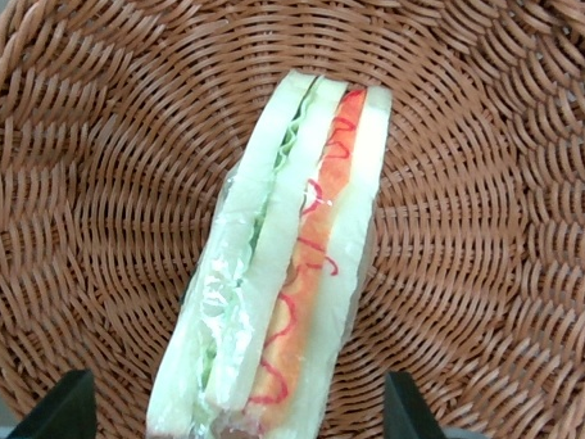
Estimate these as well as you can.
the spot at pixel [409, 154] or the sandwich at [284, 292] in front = the sandwich at [284, 292]
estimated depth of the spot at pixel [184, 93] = 0.23 metres
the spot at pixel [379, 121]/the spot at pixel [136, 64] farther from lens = the spot at pixel [136, 64]
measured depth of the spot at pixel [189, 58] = 0.23 metres
